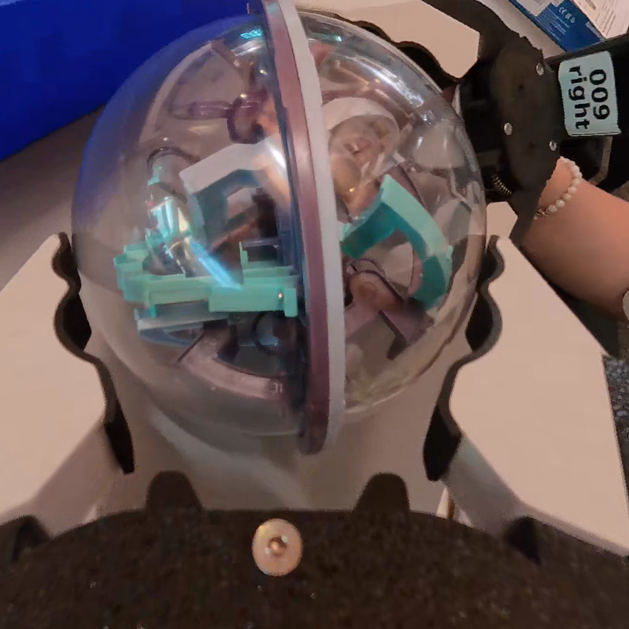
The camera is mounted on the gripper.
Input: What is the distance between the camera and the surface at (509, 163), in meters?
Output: around 0.207m
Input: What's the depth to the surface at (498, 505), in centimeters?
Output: around 6.8cm
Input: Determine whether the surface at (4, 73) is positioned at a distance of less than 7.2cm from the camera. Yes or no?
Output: no
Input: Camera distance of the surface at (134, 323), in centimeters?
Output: around 10.8cm
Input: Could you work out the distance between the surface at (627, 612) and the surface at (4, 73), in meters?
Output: around 0.226m
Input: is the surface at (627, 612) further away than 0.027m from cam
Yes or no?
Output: yes
